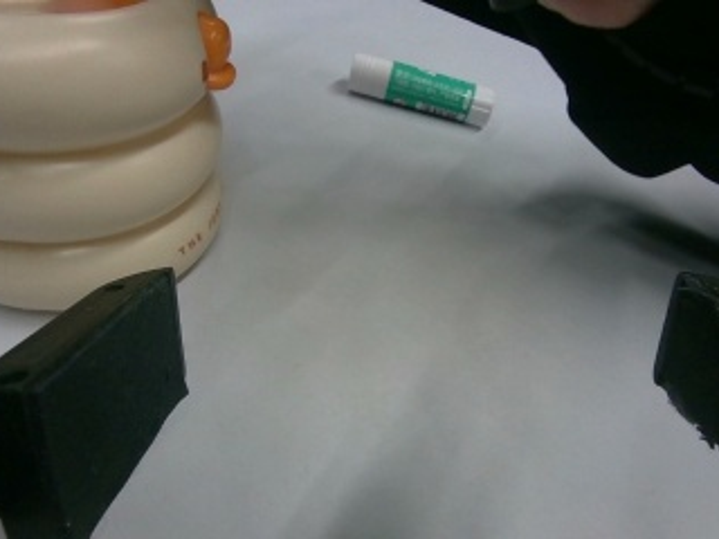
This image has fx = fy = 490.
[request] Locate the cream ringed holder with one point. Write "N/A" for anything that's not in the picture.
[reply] (55, 169)
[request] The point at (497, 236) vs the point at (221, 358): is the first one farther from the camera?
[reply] yes
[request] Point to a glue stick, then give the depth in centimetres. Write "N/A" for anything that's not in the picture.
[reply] (421, 90), 31.7 cm
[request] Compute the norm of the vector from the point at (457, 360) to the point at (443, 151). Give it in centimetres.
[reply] about 15.6 cm
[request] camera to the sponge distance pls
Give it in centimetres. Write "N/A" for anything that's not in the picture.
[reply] N/A
